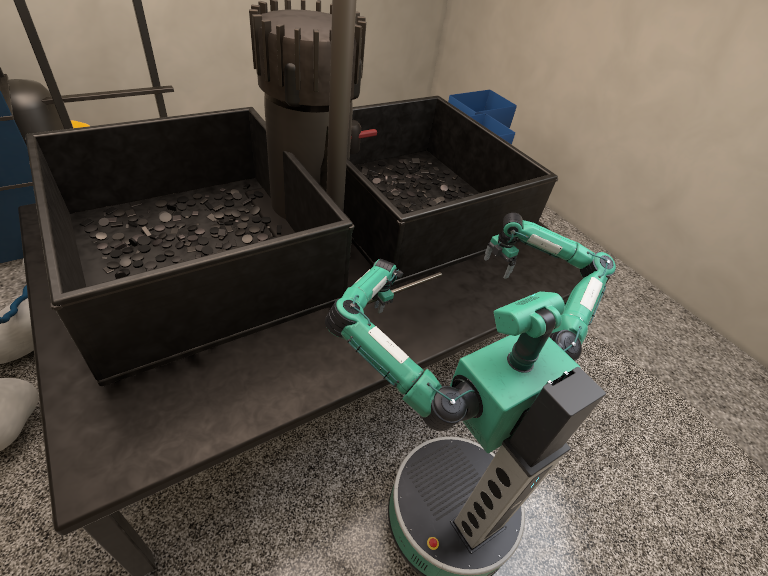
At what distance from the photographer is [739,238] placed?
2.998 m

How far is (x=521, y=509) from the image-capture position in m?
1.952

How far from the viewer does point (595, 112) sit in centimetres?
358.6

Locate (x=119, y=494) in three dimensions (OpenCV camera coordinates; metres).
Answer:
(-0.787, 0.614, 1.342)

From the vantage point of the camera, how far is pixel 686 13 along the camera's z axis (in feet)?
9.434

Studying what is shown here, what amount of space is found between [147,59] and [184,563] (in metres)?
3.023

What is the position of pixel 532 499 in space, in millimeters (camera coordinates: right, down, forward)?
(744, 1060, 2261)

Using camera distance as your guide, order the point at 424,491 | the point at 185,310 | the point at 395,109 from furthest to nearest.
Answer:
the point at 395,109 → the point at 424,491 → the point at 185,310

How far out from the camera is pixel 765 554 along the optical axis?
220.0cm

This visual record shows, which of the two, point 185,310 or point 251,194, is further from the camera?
point 251,194

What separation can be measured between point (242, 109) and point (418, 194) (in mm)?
1041

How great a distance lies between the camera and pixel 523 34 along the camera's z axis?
154.76 inches

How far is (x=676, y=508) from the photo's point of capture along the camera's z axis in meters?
2.314

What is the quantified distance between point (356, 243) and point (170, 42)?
2624 millimetres

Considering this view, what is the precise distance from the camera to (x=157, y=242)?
2067 mm

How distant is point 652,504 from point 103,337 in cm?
261.6

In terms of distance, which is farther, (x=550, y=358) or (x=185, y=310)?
(x=185, y=310)

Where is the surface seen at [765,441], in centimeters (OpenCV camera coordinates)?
(225.5, 90.7, 266.6)

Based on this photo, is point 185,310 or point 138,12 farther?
point 138,12

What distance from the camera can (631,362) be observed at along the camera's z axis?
9.804 feet

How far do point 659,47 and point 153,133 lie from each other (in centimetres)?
323.1

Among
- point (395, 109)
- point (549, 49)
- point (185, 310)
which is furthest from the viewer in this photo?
point (549, 49)

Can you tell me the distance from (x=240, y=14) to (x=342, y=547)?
12.763 ft
